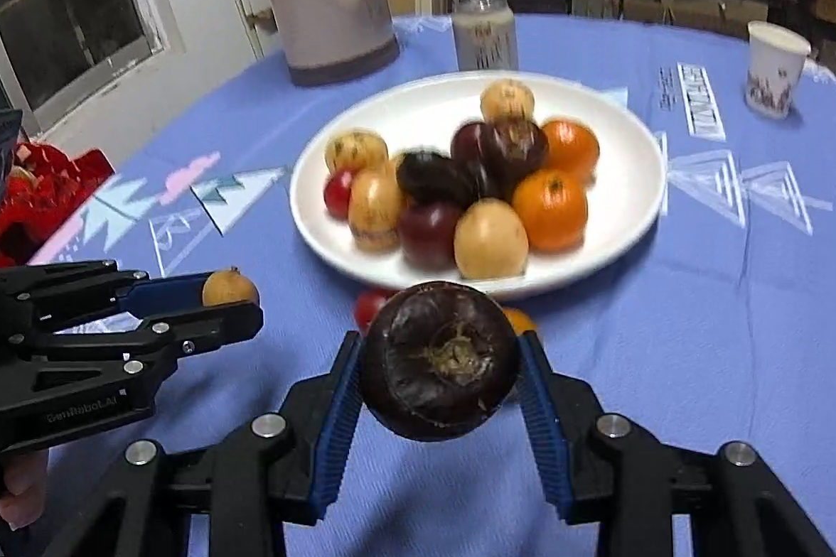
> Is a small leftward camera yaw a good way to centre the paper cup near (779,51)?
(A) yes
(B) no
(B) no
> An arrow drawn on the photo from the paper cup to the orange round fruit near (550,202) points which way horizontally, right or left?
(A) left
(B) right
(A) left
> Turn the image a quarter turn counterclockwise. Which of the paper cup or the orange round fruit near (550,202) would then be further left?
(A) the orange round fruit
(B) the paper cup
(B) the paper cup
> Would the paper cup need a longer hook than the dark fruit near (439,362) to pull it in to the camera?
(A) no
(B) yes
(B) yes
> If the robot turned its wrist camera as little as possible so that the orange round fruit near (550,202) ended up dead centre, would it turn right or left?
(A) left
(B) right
(B) right
